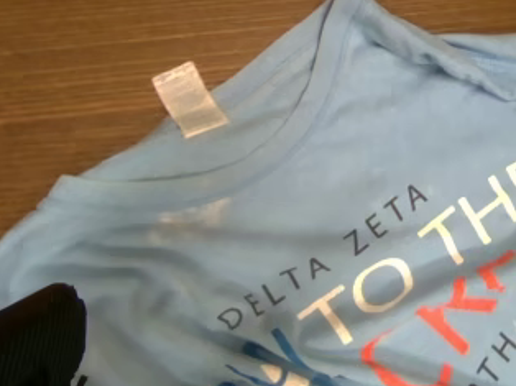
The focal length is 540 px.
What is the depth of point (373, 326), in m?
0.311
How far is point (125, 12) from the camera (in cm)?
32.9
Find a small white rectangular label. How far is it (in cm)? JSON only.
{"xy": [198, 115], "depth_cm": 32.1}
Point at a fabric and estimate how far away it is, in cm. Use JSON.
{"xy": [347, 258], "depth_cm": 31.9}
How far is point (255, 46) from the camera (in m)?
0.339
